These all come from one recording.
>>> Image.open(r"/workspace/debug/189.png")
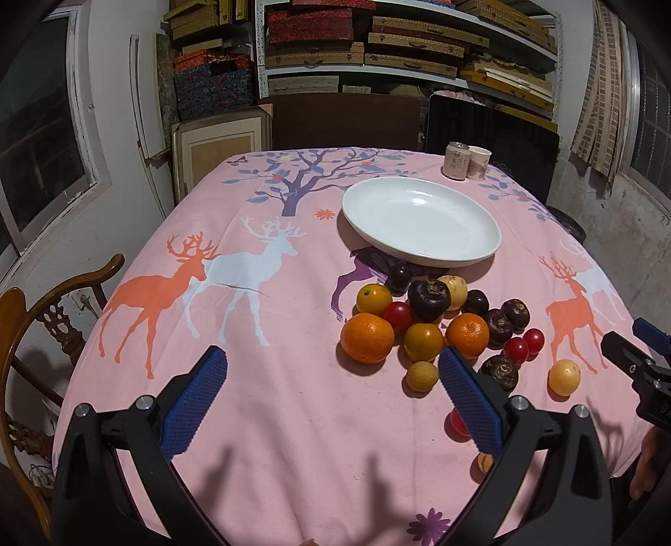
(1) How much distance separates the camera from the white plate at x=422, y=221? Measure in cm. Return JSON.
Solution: {"result_cm": 40.1}
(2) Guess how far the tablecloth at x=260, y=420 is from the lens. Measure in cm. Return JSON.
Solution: {"result_cm": 18.3}
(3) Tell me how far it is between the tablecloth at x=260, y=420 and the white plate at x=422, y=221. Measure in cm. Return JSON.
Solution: {"result_cm": 36.7}
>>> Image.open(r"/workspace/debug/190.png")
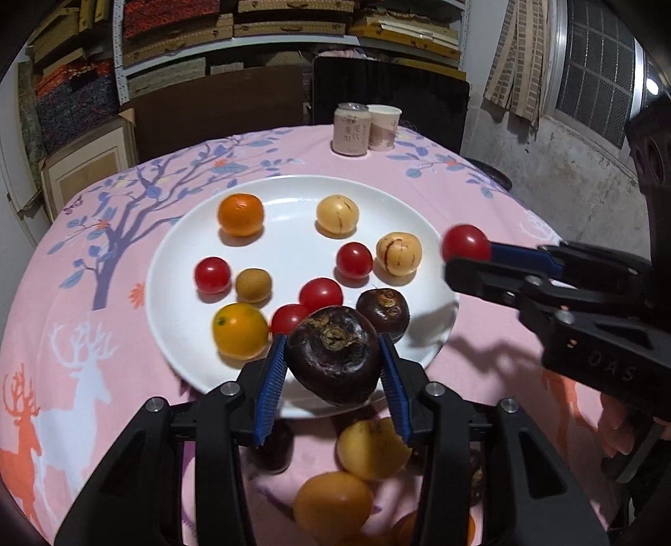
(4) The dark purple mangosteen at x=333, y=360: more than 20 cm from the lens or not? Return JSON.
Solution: {"result": false}
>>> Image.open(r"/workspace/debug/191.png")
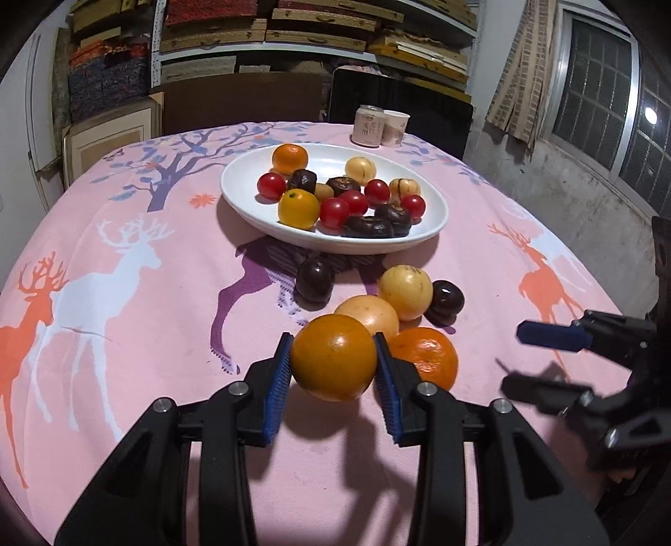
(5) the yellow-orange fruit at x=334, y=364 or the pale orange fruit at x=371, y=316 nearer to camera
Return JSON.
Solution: {"result": "yellow-orange fruit"}
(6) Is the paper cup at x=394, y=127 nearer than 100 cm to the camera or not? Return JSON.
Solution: {"result": true}
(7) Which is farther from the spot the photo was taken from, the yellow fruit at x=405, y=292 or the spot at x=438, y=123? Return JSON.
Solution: {"result": "spot at x=438, y=123"}
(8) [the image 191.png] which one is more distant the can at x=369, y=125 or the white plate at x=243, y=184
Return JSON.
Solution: {"result": "can"}
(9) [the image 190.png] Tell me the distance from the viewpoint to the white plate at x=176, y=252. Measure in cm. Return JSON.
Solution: {"result_cm": 20.4}
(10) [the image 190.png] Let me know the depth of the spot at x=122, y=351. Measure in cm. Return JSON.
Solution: {"result_cm": 15.9}
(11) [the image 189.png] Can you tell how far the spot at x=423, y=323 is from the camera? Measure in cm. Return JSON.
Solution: {"result_cm": 22.3}
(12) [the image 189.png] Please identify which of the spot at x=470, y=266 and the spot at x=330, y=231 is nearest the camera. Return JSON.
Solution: {"result": "spot at x=470, y=266"}
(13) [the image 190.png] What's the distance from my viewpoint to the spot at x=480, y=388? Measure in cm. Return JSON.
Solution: {"result_cm": 16.1}
